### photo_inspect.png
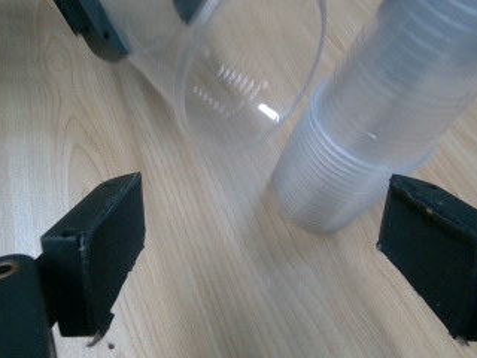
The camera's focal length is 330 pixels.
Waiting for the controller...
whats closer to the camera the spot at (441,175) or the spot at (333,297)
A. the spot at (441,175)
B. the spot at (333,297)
B.
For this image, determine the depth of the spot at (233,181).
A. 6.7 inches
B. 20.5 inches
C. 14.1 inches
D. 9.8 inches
D.
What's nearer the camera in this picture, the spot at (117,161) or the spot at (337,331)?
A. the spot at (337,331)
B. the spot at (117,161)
A.
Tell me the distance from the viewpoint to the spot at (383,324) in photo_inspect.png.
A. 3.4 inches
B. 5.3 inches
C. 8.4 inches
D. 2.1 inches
C.
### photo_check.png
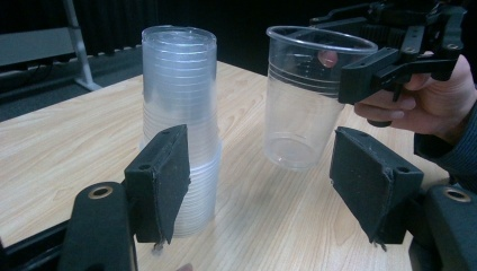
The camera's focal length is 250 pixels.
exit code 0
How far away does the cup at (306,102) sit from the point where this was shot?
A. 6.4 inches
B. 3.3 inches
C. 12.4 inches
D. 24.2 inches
A.
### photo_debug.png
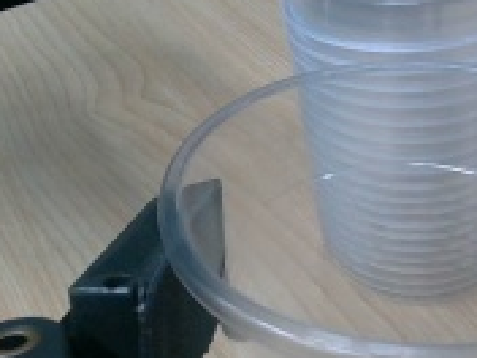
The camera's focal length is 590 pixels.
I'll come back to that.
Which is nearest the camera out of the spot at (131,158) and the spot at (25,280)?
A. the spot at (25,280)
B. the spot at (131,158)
A.
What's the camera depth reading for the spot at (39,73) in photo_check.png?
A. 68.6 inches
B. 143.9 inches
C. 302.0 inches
A.
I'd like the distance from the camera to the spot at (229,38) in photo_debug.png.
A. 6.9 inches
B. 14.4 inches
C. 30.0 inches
B.
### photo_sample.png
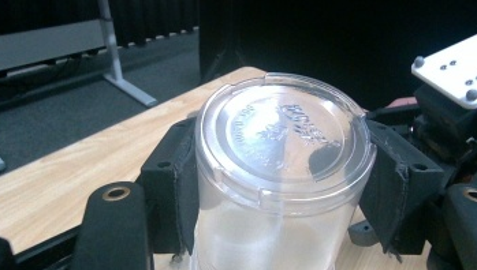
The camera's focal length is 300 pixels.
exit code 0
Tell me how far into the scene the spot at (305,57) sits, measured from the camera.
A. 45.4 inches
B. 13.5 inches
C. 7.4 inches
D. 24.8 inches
A.
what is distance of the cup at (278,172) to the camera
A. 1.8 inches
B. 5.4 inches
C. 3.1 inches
C.
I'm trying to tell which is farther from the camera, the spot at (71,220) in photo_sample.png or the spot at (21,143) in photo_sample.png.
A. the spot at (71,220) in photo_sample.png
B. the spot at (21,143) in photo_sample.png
B.
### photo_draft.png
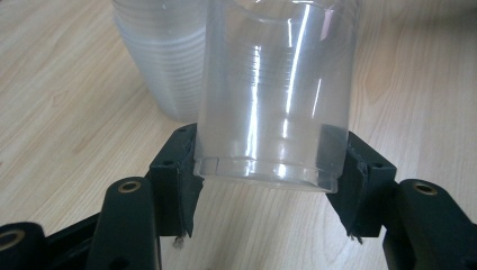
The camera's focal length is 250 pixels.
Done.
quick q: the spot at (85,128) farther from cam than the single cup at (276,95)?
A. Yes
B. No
A.
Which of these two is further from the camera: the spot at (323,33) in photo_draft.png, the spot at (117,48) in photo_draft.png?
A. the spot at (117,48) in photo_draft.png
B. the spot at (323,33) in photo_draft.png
A.
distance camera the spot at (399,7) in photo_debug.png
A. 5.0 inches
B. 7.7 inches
A.
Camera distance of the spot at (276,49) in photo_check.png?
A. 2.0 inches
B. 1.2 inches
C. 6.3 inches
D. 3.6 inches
C.
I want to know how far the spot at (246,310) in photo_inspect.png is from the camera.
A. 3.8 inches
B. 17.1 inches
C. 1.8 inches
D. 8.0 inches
D.
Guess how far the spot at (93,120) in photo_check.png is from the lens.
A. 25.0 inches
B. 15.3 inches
B.
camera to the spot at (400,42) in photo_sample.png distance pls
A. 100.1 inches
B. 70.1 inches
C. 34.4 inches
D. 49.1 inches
C.
